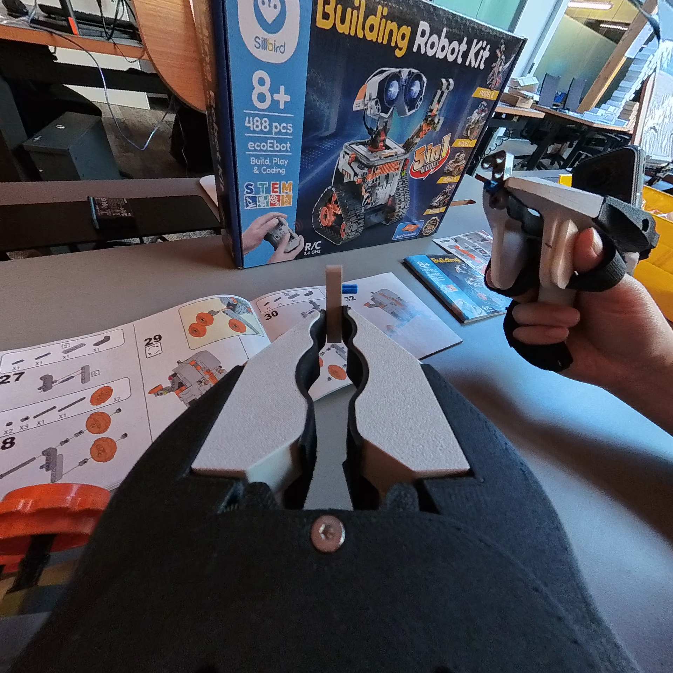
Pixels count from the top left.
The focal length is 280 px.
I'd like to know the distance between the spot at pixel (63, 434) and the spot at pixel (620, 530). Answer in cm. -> 36.3 cm
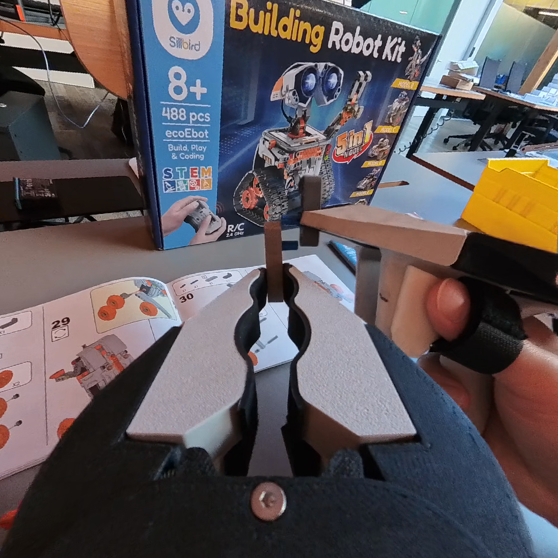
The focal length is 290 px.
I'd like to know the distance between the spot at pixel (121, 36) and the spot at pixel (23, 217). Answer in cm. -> 21.5 cm
